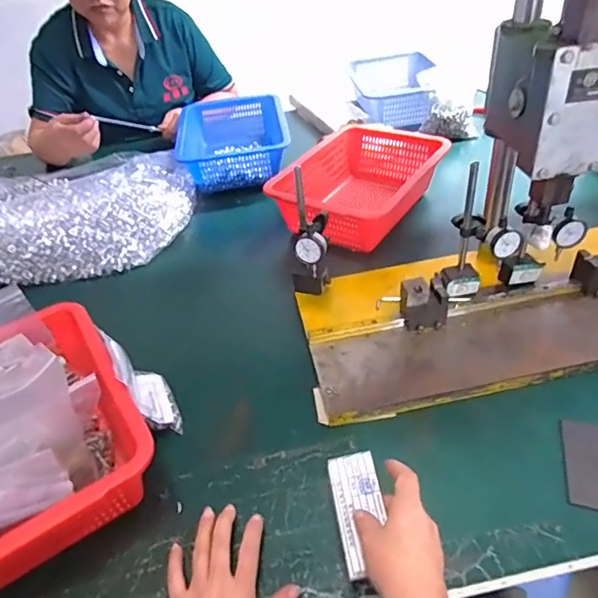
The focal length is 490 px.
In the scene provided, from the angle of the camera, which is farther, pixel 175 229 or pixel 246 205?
pixel 246 205

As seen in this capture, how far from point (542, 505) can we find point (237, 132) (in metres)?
1.09

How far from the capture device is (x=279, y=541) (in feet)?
1.58

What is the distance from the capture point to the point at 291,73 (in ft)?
4.71

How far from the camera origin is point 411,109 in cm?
118.0

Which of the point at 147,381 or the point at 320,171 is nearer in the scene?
the point at 147,381

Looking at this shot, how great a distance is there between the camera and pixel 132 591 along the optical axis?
0.46 meters

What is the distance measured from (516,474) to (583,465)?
68 mm

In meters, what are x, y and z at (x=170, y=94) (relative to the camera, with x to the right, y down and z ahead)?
(-0.350, -0.559, 1.349)

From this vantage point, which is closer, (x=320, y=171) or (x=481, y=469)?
(x=481, y=469)

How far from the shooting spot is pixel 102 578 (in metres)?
0.47

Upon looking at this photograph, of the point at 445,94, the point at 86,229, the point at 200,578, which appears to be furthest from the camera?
the point at 445,94

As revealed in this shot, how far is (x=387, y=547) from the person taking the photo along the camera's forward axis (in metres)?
0.37

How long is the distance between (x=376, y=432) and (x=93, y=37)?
1229 mm

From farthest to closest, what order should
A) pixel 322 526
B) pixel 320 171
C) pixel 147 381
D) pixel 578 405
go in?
pixel 320 171
pixel 147 381
pixel 578 405
pixel 322 526

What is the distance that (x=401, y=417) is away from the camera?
57.7cm

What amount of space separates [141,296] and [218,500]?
50.6 centimetres

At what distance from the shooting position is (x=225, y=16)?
135.0cm

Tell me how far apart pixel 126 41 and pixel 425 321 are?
1110mm

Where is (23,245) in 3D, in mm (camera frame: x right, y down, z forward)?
(-493, -96, 884)

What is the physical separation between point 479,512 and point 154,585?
0.32m

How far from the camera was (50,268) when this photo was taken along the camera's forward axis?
882 mm

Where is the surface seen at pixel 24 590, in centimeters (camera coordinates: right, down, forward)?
(-26.0, 27.6, 46.8)
